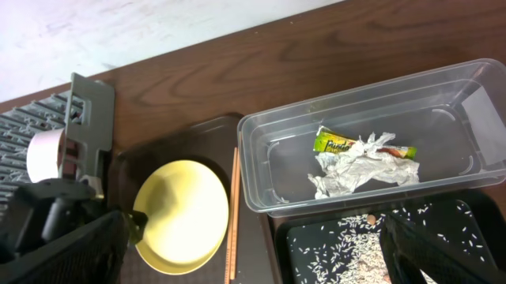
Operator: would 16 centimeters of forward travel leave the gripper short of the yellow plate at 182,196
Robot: yes
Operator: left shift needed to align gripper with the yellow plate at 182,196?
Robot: yes
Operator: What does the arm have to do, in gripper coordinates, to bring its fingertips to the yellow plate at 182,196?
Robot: left by 12.4 centimeters, then down by 20.9 centimeters, then forward by 30.1 centimeters
